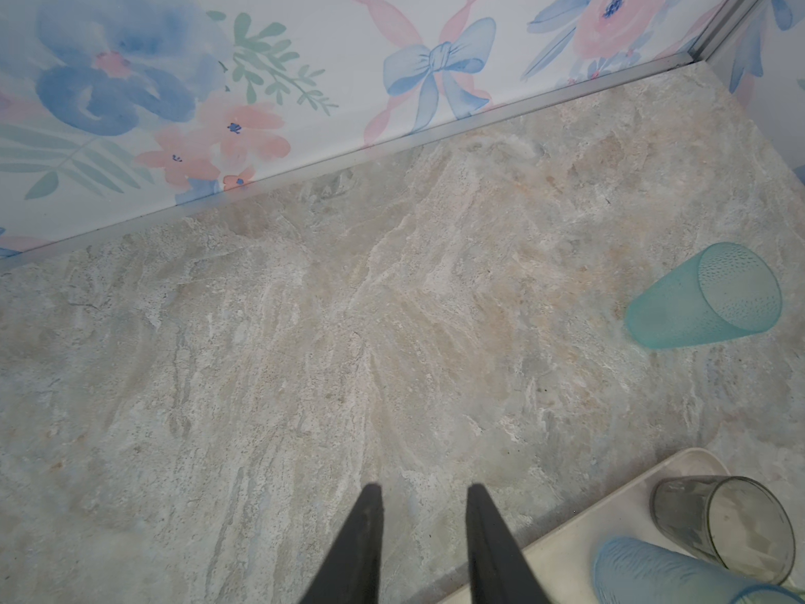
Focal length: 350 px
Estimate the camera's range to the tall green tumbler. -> Approx. 298 mm.
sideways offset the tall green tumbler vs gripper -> Right: 247 mm.
